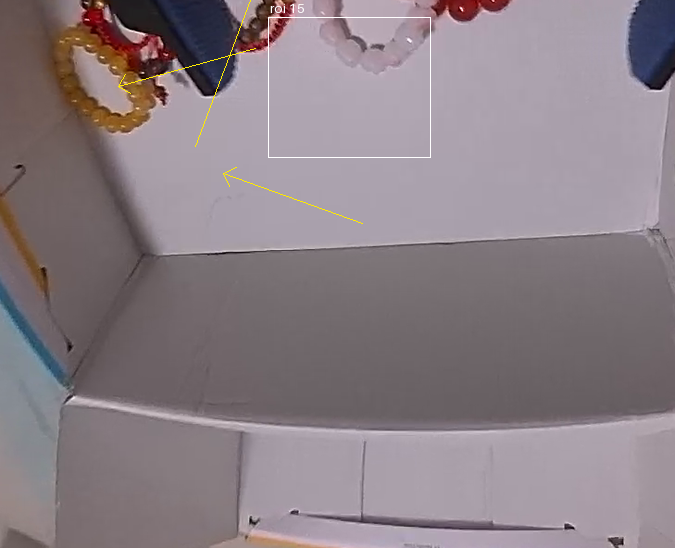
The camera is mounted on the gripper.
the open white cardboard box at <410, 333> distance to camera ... 27.4 cm
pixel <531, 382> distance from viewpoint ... 23.5 cm
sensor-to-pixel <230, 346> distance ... 29.9 cm
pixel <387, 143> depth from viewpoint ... 28.2 cm
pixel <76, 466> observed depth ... 30.8 cm
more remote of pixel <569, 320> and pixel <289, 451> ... Pixel <289, 451>
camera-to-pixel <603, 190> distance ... 27.0 cm
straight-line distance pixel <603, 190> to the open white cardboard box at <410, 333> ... 12.5 cm
